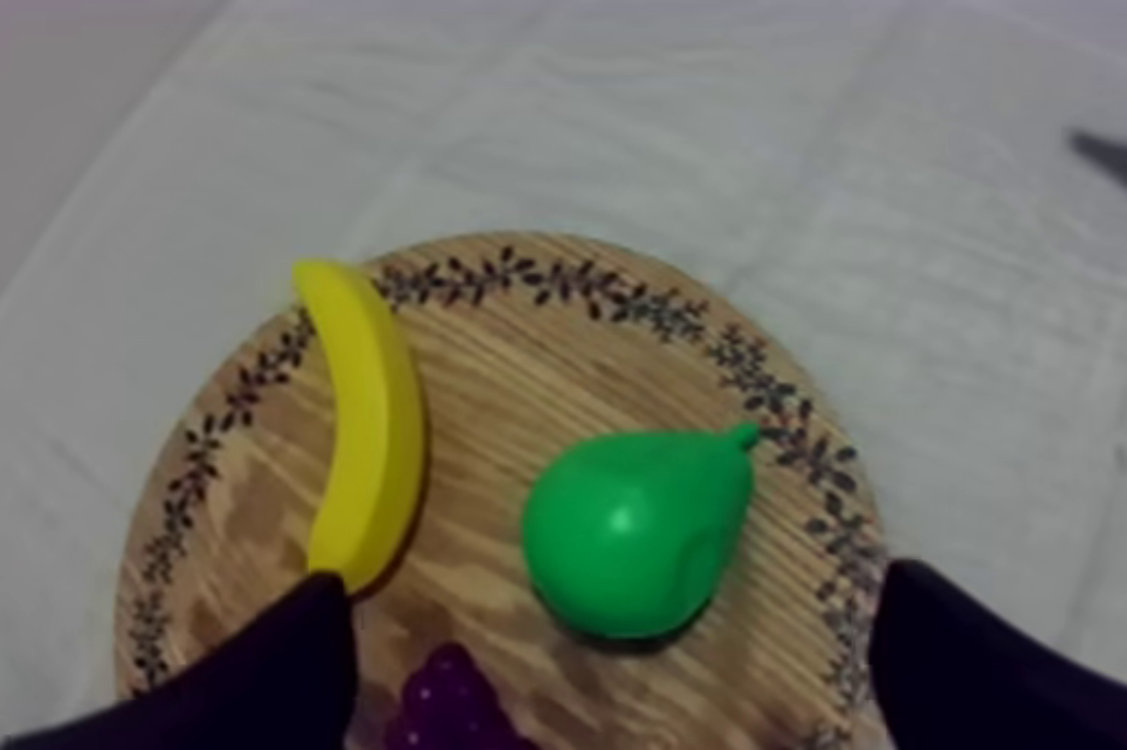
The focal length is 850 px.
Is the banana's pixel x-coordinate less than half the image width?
yes
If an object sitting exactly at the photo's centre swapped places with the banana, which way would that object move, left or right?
left
